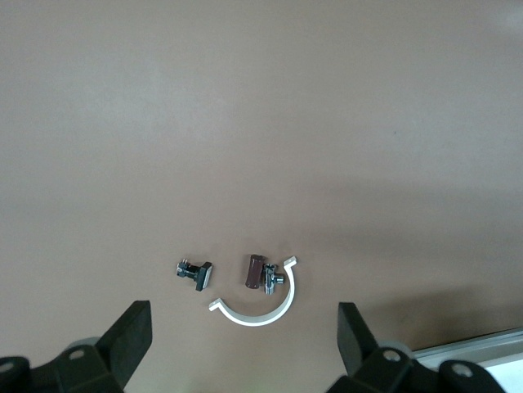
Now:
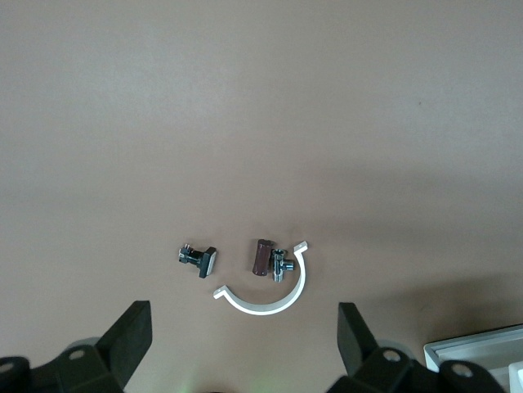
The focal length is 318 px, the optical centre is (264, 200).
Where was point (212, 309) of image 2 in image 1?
[207, 320]
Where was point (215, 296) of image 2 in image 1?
[210, 309]
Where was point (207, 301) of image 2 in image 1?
[202, 313]
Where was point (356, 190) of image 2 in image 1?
[340, 209]
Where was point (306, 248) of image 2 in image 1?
[295, 263]
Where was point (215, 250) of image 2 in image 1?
[211, 264]
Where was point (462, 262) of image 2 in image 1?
[438, 275]
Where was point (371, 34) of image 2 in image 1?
[351, 73]
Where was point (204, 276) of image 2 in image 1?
[200, 289]
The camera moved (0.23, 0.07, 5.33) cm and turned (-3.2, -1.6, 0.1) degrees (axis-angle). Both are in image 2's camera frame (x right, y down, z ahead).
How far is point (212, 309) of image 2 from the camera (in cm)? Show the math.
Match in image 1: (207, 320)
Lens distortion: small
With the camera's turn undone = (207, 320) rotated by (3.2, 1.6, -0.1) degrees = (217, 300)
Parallax in y = 300 - 309 = -9 px, too small to triangulate
Estimated depth ≈ 61.8 cm
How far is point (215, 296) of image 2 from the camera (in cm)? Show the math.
Match in image 1: (210, 309)
Lens distortion: small
With the camera's turn undone = (210, 309) rotated by (3.2, 1.6, -0.1) degrees = (220, 289)
Parallax in y = 289 - 296 = -7 px, too small to triangulate
Estimated depth ≈ 59.2 cm
